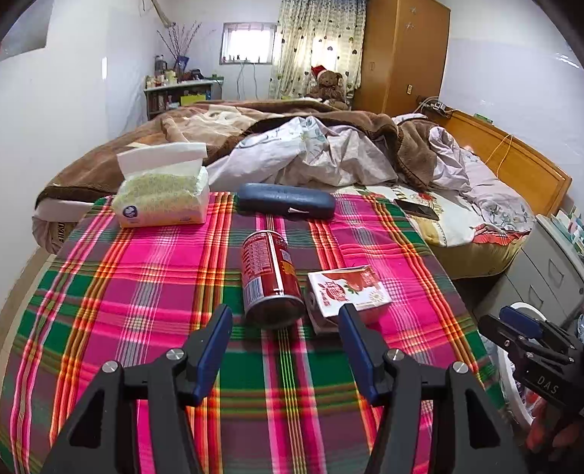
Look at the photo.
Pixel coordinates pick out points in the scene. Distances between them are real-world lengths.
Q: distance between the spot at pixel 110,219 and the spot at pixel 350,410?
about 40.8 cm
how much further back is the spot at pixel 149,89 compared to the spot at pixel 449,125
about 21.3 cm
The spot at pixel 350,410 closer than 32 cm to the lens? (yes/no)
yes
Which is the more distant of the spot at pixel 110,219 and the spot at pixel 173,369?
the spot at pixel 110,219
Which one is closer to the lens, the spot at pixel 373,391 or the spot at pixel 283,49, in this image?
the spot at pixel 373,391
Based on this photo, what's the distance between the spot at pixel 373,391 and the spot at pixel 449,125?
about 201.7 cm
